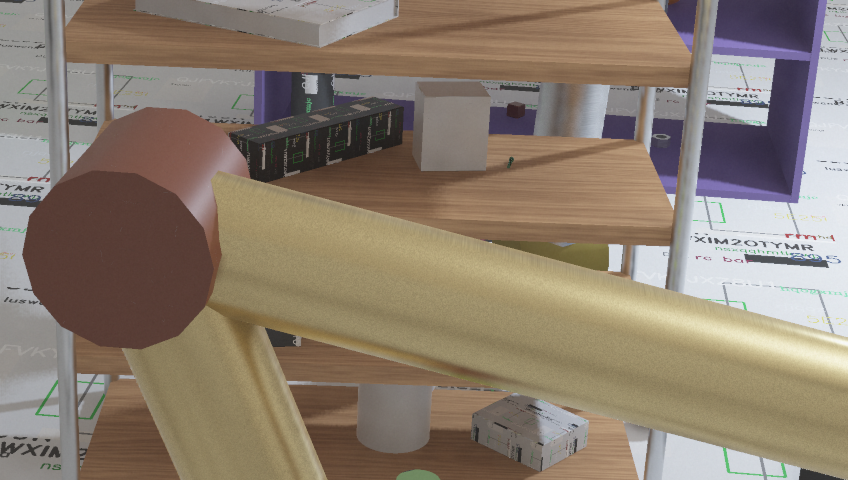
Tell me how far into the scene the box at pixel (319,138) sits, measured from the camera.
About 1.48 meters from the camera.
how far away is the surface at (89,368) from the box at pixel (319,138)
They're about 0.29 meters apart.
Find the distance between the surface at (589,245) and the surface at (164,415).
That's roughly 0.93 meters.
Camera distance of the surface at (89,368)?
1.43 meters, roughly.
